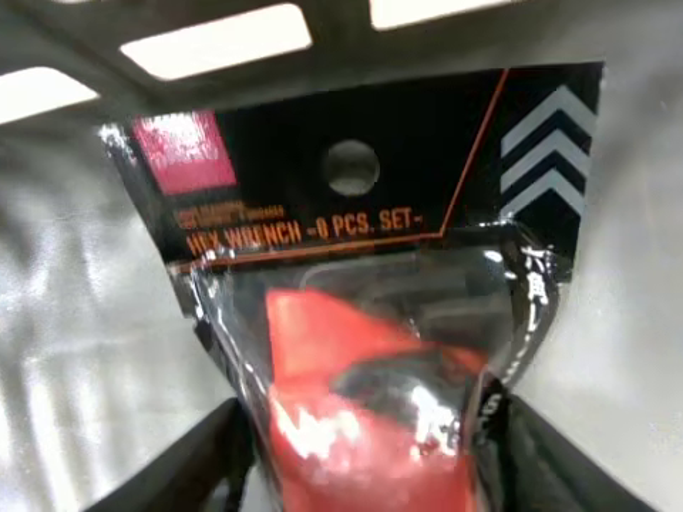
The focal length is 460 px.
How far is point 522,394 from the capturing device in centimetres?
9.6

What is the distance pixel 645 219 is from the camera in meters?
0.089

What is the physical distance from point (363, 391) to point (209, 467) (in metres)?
0.025

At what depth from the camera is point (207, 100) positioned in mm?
87

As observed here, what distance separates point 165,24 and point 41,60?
1.8cm

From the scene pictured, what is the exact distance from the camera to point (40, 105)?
0.078 metres

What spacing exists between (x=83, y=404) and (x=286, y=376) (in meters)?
0.058

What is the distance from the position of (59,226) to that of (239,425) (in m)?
0.058

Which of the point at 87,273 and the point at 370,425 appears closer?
the point at 370,425

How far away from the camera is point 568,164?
2.96 inches

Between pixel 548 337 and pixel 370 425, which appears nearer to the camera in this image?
pixel 370 425

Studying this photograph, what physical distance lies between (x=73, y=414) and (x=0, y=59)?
0.250ft

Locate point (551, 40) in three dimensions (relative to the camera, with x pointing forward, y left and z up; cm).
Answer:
(8.5, -4.0, 4.1)

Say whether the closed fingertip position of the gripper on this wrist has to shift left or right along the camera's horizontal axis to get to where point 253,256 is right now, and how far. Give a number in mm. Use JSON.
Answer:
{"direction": "left", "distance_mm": 21}

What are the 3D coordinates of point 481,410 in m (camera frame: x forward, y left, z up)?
(0.075, -0.023, -0.026)

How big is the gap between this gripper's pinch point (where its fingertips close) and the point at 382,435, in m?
0.024

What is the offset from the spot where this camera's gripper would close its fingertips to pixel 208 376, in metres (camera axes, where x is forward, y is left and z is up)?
(0.008, 0.035, 0.008)

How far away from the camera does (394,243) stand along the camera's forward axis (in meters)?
0.080

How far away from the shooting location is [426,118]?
0.072 meters

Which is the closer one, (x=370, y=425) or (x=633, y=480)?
(x=370, y=425)

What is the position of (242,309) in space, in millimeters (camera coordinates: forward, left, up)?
(81, 17, -9)

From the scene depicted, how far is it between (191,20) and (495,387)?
74 mm

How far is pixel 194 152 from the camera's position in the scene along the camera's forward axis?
7.5 centimetres

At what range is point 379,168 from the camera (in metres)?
0.076
